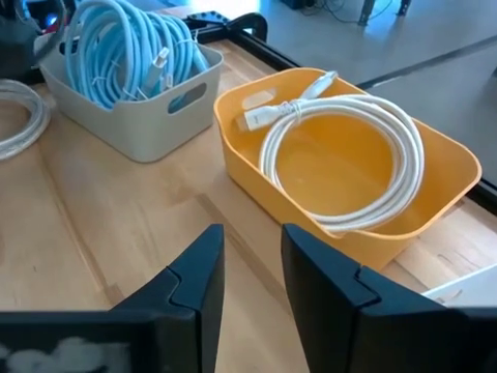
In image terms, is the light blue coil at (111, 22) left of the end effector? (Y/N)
Y
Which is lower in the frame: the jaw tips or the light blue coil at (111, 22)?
the jaw tips
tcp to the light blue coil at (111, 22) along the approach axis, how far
28.8 cm
